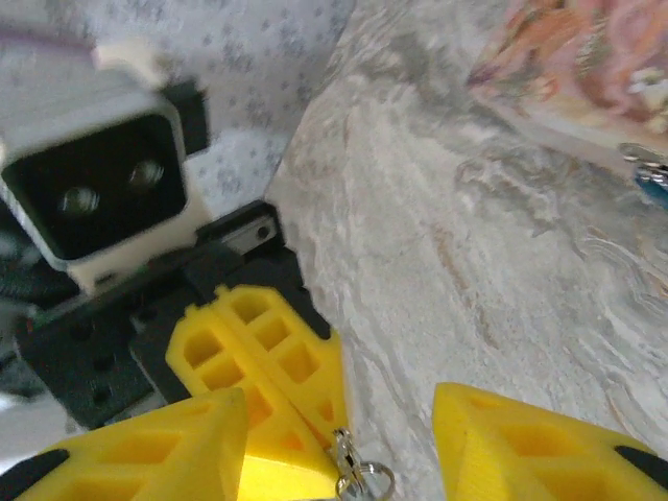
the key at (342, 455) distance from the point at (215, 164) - 23 in
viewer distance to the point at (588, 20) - 9 in
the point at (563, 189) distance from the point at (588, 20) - 5 in
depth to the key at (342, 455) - 4 in
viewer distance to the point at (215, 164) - 25 in
